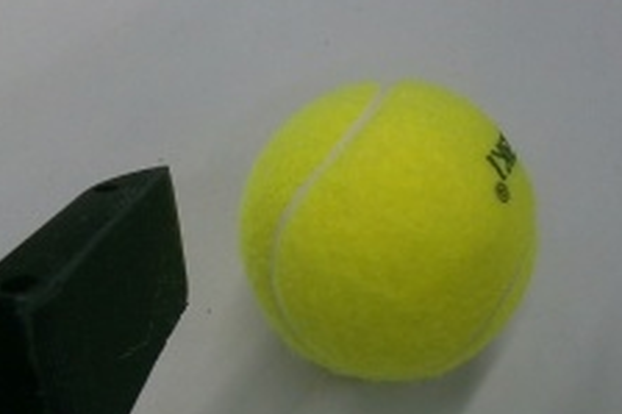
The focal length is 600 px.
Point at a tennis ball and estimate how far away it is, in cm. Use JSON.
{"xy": [390, 232], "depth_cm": 10.8}
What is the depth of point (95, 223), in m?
0.079
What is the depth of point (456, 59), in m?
0.209
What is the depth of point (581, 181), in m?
0.197
